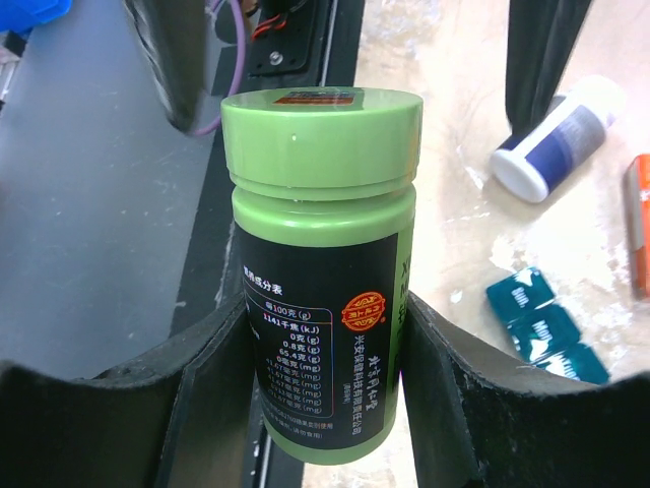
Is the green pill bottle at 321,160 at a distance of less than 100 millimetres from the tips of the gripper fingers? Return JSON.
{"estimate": true}
